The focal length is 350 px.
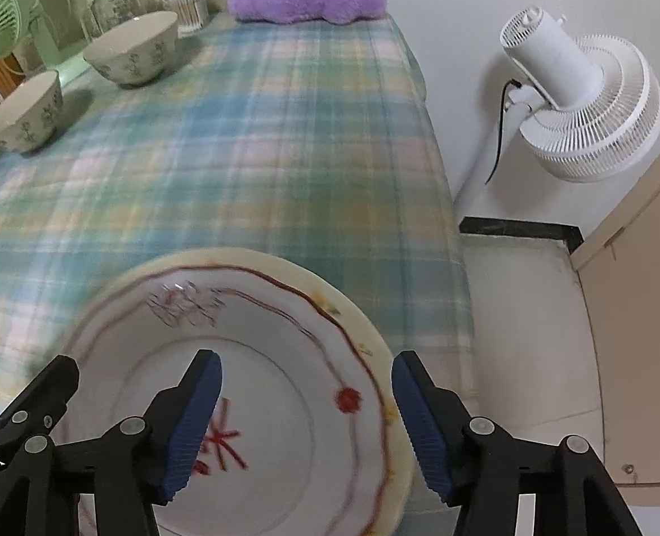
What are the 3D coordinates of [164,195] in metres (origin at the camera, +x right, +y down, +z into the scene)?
(-0.135, -0.060, 0.258)

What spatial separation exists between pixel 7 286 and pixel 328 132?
33.2 cm

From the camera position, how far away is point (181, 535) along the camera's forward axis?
0.417ft

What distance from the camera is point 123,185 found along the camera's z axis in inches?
10.40

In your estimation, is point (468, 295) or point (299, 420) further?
point (468, 295)

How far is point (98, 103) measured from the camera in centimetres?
33.2

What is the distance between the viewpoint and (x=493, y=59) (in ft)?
1.732

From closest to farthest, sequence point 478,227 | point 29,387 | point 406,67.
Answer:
1. point 29,387
2. point 406,67
3. point 478,227

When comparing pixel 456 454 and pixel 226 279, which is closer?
pixel 456 454

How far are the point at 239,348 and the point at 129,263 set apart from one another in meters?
0.122

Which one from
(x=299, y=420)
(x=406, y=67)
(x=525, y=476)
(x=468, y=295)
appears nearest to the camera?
(x=525, y=476)

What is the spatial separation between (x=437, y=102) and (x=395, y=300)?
58.5cm

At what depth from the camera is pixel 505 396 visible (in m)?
0.867

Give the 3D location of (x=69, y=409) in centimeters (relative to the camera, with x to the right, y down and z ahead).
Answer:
(-13.8, 7.7, 13.6)

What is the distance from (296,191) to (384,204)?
6.7 cm

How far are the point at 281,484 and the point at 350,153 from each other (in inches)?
9.61

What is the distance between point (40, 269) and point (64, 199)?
0.253 ft

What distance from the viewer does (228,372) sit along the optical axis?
0.565 feet

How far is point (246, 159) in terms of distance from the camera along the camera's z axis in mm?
275

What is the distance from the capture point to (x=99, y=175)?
27.1cm

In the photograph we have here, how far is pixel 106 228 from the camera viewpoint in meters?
0.243

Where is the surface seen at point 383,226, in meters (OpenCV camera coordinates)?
(0.038, -0.029, 0.245)

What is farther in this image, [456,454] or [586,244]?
[586,244]
